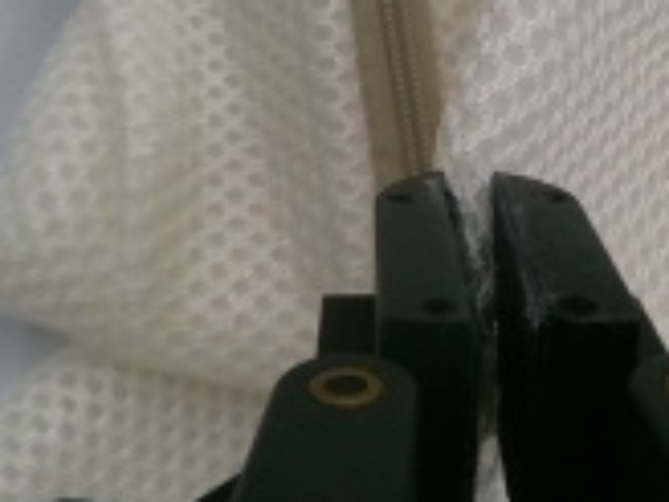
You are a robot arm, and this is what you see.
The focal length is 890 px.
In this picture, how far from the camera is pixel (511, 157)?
about 12.7 centimeters
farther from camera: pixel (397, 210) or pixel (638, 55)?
pixel (638, 55)
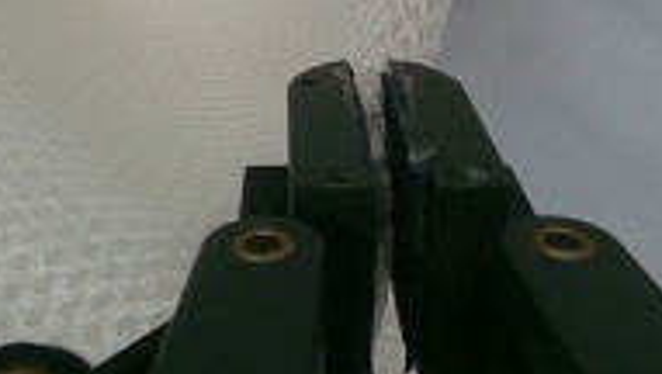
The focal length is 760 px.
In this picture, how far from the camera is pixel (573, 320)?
about 6.4 centimeters
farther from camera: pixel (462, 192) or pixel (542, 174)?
pixel (542, 174)
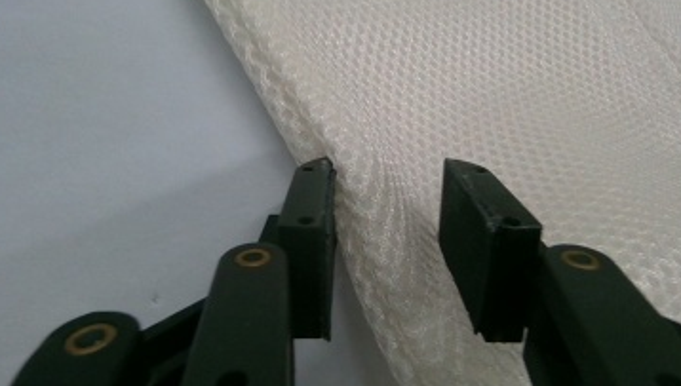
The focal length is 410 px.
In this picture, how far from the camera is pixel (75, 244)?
about 9.5 centimeters
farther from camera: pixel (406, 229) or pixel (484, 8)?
pixel (484, 8)
